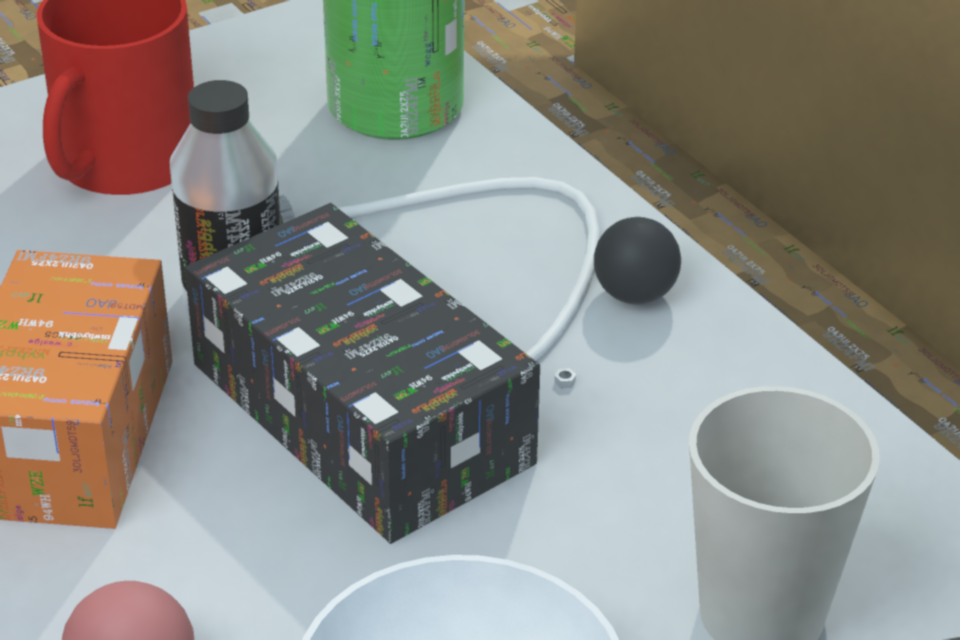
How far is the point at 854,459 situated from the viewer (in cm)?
90.3

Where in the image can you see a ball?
(637, 260)

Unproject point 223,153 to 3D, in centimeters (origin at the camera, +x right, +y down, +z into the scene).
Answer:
(-12.9, -8.3, 104.7)

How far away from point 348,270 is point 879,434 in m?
0.277

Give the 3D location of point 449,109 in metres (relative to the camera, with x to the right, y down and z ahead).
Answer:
(-0.018, -0.126, 1.246)

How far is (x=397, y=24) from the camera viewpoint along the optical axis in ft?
3.910

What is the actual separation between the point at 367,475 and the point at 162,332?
152mm

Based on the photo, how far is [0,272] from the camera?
114.2 cm

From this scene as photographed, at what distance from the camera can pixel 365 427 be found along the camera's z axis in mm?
951

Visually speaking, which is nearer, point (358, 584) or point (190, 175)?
point (358, 584)

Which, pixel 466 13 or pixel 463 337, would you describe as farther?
pixel 466 13

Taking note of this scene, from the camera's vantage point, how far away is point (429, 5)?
3.907 ft

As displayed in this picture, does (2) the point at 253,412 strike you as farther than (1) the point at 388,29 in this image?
No

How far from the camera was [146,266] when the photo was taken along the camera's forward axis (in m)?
1.035

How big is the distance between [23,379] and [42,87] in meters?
0.371

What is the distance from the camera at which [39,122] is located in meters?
1.259

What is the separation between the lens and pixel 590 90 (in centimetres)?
257.4

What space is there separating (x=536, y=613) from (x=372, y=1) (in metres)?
0.425
